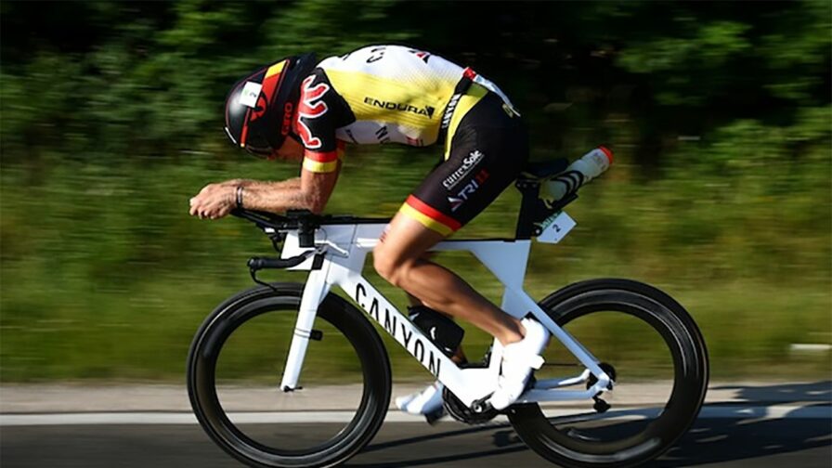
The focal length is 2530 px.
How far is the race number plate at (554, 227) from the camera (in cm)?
950.0
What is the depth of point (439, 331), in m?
9.727
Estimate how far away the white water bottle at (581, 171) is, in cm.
956.2
